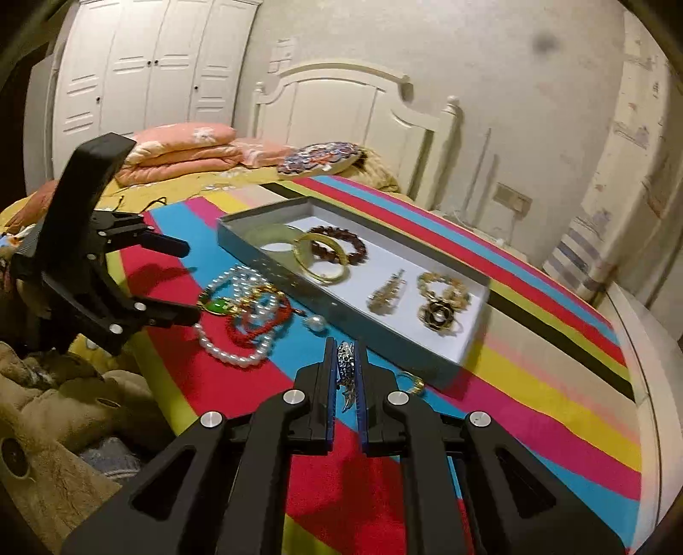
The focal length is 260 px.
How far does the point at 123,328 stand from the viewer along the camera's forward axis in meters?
0.11

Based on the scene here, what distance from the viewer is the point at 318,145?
1147 millimetres

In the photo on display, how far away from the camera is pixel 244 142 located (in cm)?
152.1

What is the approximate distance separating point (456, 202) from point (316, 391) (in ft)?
4.08

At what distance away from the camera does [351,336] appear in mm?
210

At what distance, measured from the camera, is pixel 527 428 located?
0.503 feet

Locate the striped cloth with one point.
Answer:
[555,397]

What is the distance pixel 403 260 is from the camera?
33.7 cm

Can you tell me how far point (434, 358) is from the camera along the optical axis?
0.17 metres

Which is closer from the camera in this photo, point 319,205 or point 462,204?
point 319,205

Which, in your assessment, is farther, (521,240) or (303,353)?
(521,240)

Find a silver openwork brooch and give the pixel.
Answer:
(347,369)

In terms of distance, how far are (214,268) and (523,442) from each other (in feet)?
1.08

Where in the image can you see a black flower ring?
(438,317)

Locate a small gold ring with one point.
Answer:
[415,380]

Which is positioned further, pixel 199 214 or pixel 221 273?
pixel 199 214

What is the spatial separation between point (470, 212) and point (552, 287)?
795 mm

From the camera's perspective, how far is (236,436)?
64 mm

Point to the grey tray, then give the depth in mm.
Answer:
[239, 239], 255 mm

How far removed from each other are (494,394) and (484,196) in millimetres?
1098

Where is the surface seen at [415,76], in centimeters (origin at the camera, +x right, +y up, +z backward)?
(35.8, 102.3, -97.3)

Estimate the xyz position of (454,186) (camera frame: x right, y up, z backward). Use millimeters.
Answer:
(518, 450, -1102)
